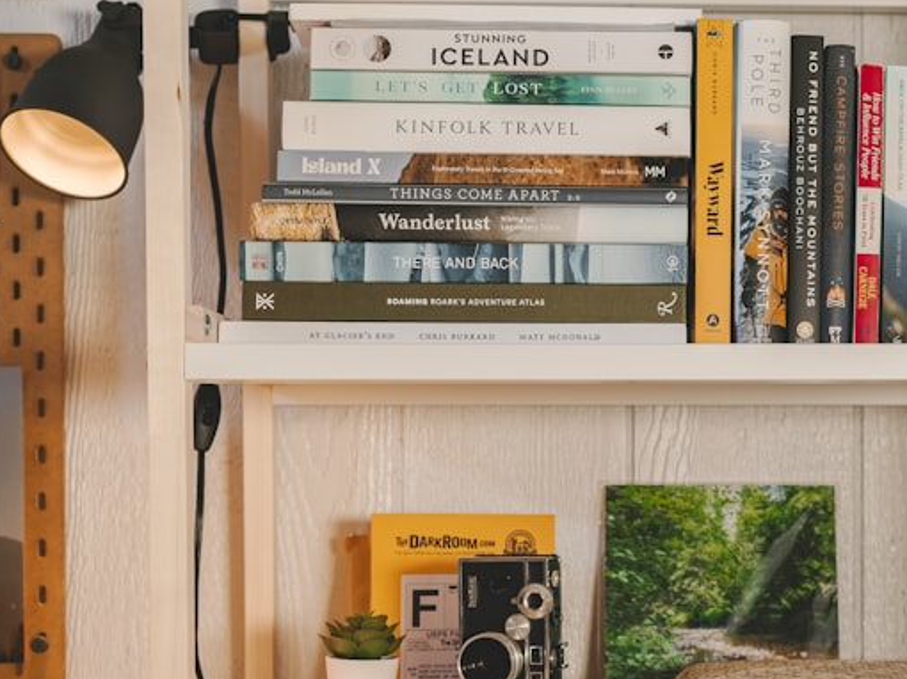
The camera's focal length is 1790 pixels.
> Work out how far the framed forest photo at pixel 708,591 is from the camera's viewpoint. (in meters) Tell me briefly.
Roughly 1.34 m from the viewpoint.
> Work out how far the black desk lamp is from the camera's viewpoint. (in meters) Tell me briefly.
Roughly 1.20 m from the viewpoint.
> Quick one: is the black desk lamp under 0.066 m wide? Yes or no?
no
